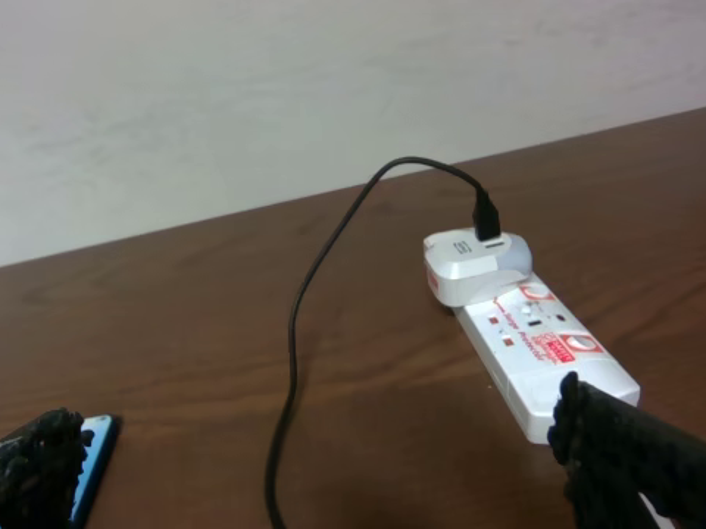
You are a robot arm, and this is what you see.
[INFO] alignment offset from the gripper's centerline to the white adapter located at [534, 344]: 0.14 metres to the right and 0.09 metres down
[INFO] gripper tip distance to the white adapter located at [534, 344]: 0.24 metres
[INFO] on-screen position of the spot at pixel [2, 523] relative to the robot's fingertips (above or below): below
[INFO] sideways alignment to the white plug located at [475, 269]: 0.12 metres to the right
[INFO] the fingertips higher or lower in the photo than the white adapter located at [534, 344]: lower
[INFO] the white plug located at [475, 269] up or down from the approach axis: down
